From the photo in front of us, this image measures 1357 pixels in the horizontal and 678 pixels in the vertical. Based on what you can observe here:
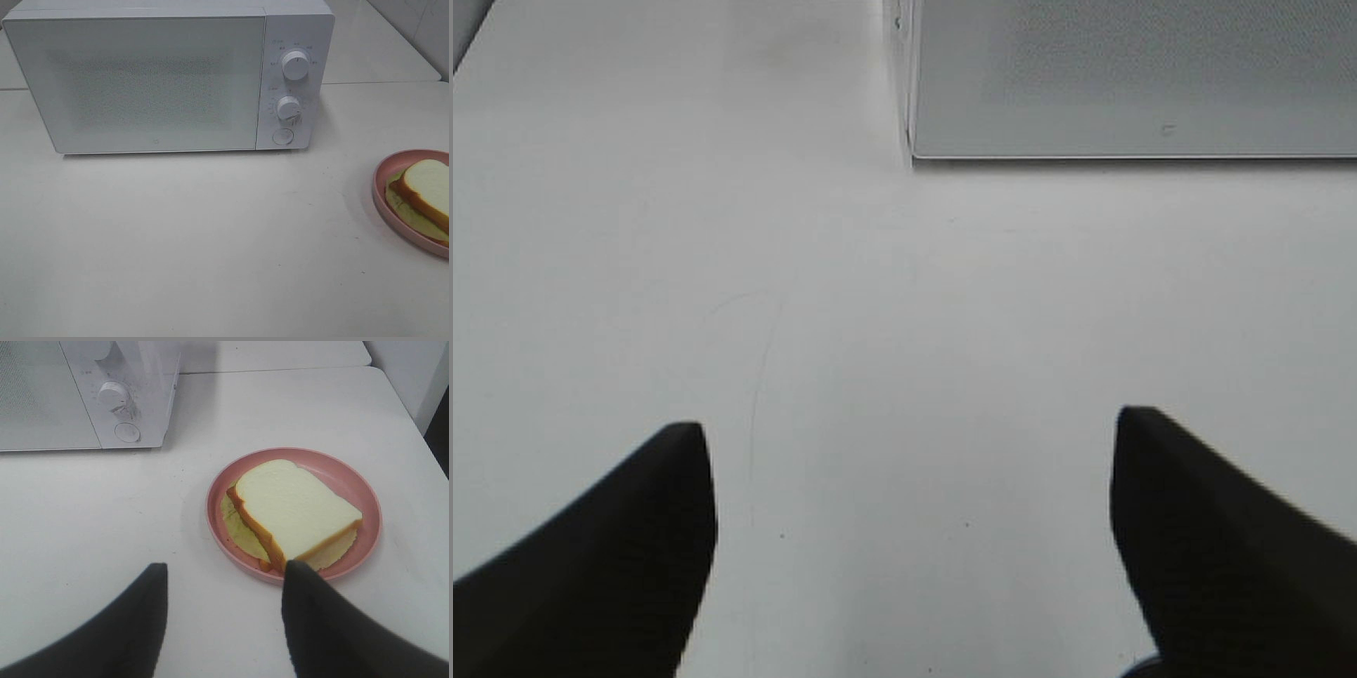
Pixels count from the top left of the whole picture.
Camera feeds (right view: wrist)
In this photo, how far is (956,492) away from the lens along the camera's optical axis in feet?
1.327

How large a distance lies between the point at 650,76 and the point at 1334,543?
2.138 feet

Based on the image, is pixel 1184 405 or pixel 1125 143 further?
pixel 1125 143

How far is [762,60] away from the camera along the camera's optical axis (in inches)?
25.59

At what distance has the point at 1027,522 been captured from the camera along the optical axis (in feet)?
1.296

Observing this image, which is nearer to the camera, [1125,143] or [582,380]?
[582,380]

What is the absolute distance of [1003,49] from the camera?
0.479 meters

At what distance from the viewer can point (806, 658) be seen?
0.353 m

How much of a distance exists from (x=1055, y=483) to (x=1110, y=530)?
0.035 meters

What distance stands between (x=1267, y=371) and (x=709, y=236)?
14.28 inches

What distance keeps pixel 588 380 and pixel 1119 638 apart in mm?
312

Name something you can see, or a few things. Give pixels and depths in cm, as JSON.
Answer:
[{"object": "microwave", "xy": [1165, 58], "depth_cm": 49.5}]

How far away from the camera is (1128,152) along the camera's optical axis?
1.819 ft

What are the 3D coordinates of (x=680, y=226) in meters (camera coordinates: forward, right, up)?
(0.524, -0.154, 0.078)

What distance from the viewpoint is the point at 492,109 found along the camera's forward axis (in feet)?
1.973

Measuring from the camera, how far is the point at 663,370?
44.9 cm

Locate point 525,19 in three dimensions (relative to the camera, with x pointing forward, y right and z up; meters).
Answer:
(0.683, -0.341, 0.287)

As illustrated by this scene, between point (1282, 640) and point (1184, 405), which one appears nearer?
point (1282, 640)
